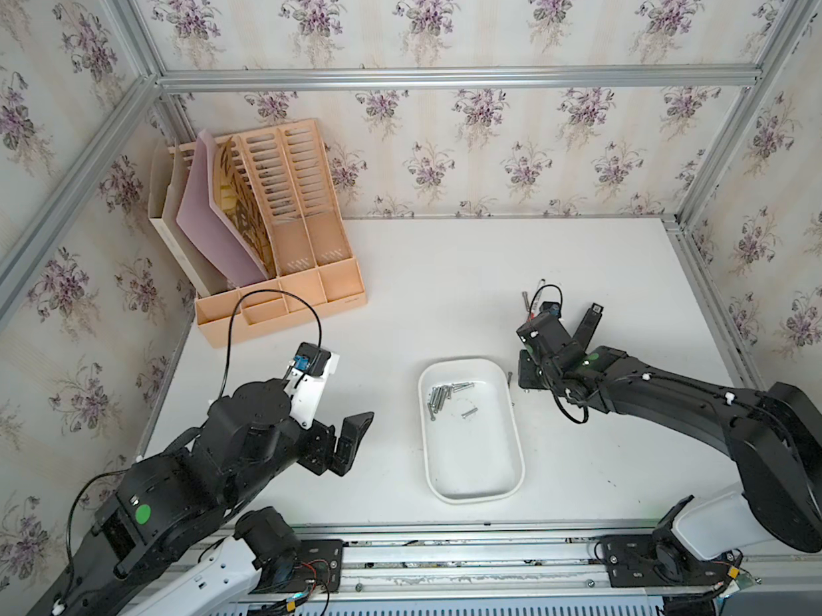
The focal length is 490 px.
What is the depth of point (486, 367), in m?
0.91
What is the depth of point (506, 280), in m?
1.12
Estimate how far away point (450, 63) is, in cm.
97.3
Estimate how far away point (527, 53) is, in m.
0.96
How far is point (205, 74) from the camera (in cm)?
96.2
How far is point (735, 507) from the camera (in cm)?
52.2
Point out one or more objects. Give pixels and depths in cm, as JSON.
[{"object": "beige desk file organizer", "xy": [279, 183], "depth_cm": 111.2}, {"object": "aluminium mounting rail", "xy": [429, 566], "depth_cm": 75.8}, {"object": "black stapler", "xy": [586, 329], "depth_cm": 99.7}, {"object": "beige folder", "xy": [170, 166], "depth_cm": 88.6}, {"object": "pink folder", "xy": [194, 210], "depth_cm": 83.9}]
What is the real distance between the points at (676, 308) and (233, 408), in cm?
93.8
